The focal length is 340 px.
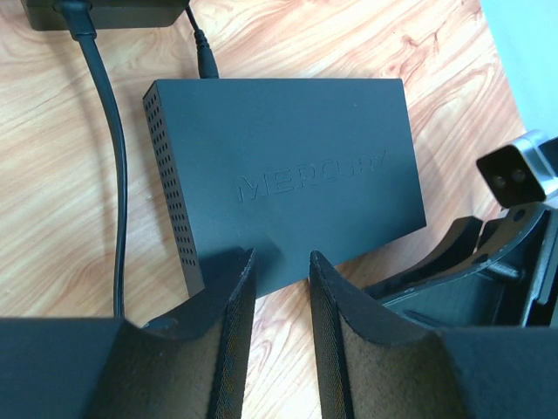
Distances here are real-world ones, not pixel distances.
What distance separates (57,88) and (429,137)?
10.04 inches

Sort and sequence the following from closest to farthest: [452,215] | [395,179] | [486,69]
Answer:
[395,179], [452,215], [486,69]

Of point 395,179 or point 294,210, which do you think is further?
point 395,179

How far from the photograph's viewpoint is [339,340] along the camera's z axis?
7.0 centimetres

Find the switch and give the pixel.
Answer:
[288,183]

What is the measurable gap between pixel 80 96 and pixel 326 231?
0.127 m

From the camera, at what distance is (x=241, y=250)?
15.0 centimetres

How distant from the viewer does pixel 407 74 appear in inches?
10.48

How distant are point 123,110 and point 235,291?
0.103 metres

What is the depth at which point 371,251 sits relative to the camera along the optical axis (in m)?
0.234

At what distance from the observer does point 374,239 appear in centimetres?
19.8

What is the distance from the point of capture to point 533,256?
0.167 metres

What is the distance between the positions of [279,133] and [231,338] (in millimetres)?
108

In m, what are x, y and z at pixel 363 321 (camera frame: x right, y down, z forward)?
(0.018, 0.025, 0.077)

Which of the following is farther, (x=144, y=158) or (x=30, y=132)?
(x=144, y=158)

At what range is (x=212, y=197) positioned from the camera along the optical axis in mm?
143

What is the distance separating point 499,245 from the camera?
17.0 centimetres

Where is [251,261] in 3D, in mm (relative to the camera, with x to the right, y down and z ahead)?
(-12, 18, 127)
